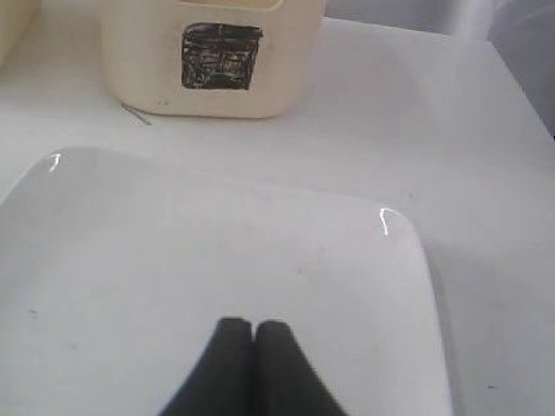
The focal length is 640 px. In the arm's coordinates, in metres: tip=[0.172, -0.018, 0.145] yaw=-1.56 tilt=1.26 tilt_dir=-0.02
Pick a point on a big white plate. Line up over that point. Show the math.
Big white plate: pixel (101, 298)
Going straight down, the gripper lands: below the picture
Gap right in the picture: about -0.061 m
Gap up in the picture: about 0.154 m
Picture right, in the arm's axes = (cos(yaw), sin(yaw)) = (cos(-1.56), sin(-1.56)) = (0.011, -1.000)
Picture up, in the arm's axes = (-sin(yaw), cos(yaw)) = (1.000, 0.011)
Move = gap right * picture right + gap up * picture up = -0.061 * (0.011, -1.000) + 0.154 * (1.000, 0.011) = (0.153, 0.063) m
Goal = tip + move = (0.172, -0.018) + (0.153, 0.063) = (0.325, 0.045) m
Distance to move = sqrt(0.153^2 + 0.063^2) = 0.165 m
Already lined up (within 0.02 m)? 0.165 >= 0.02, so no
